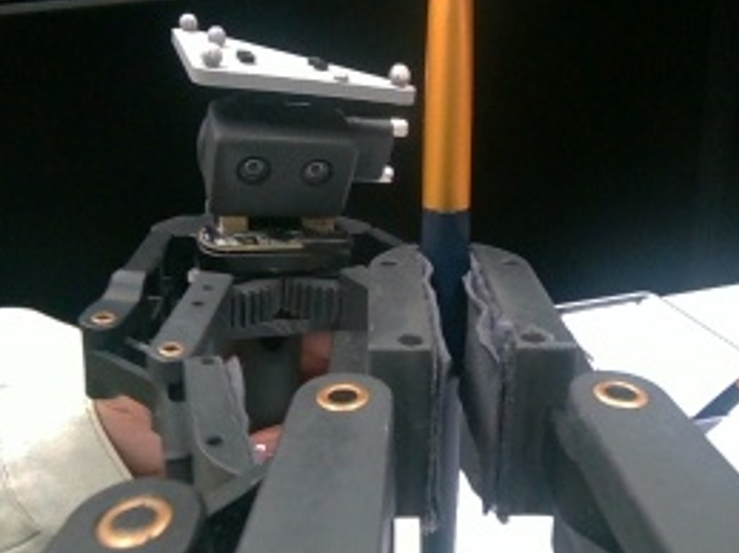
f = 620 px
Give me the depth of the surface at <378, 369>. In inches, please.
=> 3.0
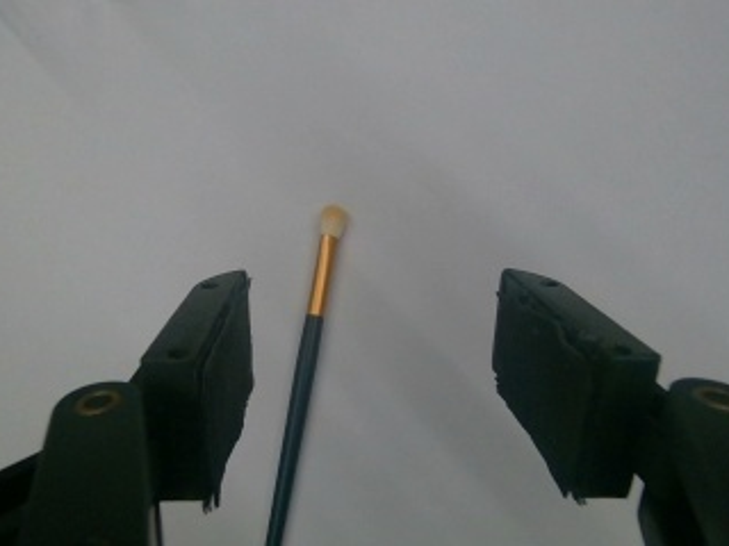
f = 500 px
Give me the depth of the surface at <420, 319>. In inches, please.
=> 8.1
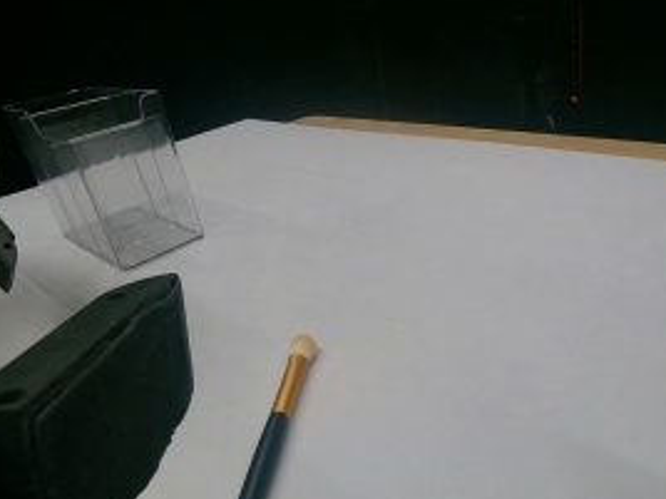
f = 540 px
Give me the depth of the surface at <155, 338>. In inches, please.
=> 3.3
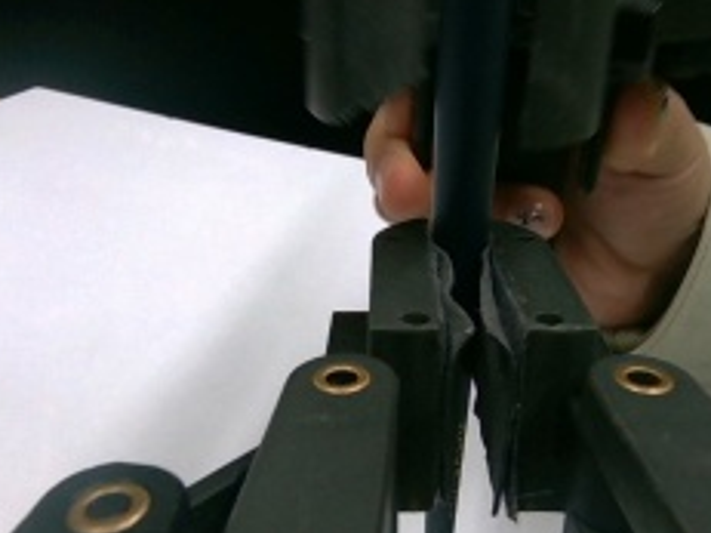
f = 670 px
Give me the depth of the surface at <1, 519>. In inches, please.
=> 9.2
